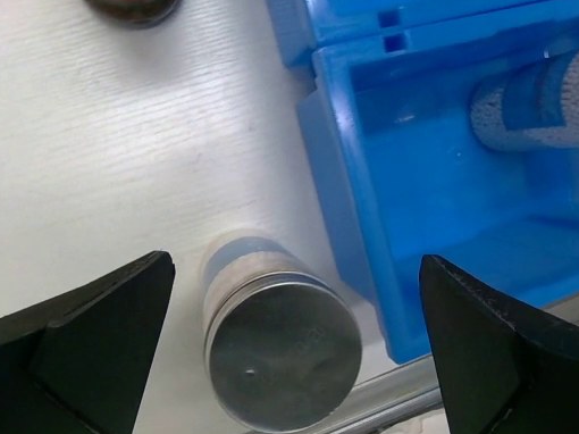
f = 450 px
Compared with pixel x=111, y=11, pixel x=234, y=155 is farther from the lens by 4 centimetres.
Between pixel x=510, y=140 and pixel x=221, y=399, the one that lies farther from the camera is pixel x=510, y=140.
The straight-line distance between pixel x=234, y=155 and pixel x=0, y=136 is 14 centimetres.
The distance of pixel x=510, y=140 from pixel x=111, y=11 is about 26 centimetres.
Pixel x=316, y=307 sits 16 centimetres from the camera.
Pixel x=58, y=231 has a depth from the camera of 28 centimetres.
